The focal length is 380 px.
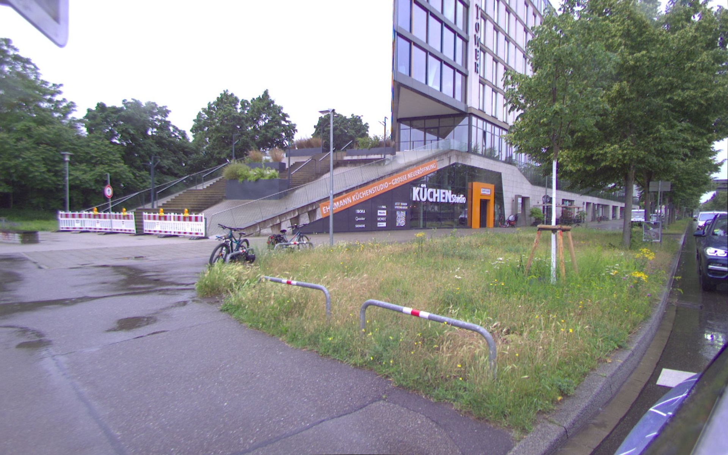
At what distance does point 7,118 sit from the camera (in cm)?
3200

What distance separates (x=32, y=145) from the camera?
31.4 m

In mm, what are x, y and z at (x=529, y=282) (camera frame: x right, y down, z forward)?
(2841, 947, 6279)

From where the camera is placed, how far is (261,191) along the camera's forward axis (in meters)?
22.7

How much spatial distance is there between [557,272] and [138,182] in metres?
39.8

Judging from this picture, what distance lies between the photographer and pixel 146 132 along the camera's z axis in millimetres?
42140

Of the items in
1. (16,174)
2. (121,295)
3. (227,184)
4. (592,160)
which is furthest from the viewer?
(16,174)

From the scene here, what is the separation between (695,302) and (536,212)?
41448mm

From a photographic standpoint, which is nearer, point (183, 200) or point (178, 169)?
point (183, 200)

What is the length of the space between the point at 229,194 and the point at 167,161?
931 inches

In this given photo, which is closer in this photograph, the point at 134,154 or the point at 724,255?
the point at 724,255

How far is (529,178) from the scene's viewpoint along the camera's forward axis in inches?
1766

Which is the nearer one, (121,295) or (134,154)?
(121,295)

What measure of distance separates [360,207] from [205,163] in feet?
110

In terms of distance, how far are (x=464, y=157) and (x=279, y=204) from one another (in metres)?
18.0

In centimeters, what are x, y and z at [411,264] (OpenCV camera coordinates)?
(115, 88, 823)

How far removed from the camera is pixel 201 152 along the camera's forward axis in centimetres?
4595

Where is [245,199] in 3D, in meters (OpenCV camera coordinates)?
(-6.92, -1.39, 22.96)

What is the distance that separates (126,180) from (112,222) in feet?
62.9

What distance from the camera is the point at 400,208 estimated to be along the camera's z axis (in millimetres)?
26220

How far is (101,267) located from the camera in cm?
867

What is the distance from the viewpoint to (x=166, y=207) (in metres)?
23.4

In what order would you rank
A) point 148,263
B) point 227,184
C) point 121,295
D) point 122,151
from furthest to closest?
point 122,151
point 227,184
point 148,263
point 121,295
